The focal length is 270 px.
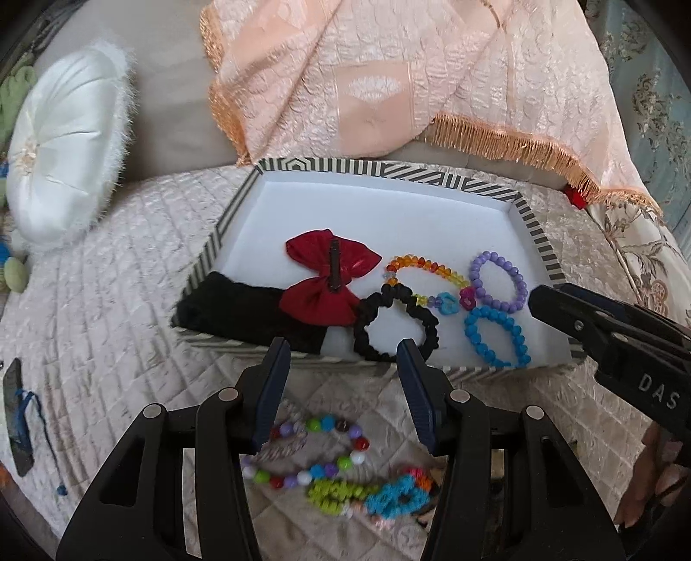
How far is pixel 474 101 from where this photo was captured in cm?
26.8

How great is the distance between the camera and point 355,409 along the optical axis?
166mm

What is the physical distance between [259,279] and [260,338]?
7.5 cm

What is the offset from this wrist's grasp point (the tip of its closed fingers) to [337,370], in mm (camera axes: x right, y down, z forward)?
(-3, 23, 40)

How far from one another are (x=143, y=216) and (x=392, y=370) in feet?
1.22

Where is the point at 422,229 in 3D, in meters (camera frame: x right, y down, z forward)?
(0.084, -0.056, 0.267)

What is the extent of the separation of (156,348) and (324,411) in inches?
5.94

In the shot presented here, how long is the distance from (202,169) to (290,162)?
0.692ft

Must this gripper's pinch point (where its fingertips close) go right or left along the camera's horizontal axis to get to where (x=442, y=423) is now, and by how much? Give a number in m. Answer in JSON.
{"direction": "right", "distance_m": 0.030}

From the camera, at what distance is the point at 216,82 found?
0.800ft

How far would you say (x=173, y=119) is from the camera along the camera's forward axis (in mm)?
320

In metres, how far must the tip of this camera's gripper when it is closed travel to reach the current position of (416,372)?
0.05

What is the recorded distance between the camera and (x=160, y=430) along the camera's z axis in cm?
5.6

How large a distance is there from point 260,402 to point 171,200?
1.169ft

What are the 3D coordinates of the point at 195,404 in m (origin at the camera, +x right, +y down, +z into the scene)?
(-0.107, 0.089, 0.159)

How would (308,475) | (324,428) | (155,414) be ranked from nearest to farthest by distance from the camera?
(155,414), (308,475), (324,428)

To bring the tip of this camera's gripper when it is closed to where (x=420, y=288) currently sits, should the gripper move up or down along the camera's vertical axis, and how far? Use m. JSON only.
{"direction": "up", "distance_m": 0.030}

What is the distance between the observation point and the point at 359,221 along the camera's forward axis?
271 mm

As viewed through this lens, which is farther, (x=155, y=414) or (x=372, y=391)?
(x=372, y=391)

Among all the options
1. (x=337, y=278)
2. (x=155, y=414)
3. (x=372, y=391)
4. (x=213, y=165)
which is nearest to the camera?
(x=155, y=414)

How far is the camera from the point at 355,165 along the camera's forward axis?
0.938 ft

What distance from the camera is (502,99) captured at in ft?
0.85

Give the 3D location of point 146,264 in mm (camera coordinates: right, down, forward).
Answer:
(-219, -21, 240)

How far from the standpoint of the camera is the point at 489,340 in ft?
0.64

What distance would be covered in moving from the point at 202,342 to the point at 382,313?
0.14 meters

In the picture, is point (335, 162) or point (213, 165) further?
point (213, 165)

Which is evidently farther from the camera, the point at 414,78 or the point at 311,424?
the point at 414,78
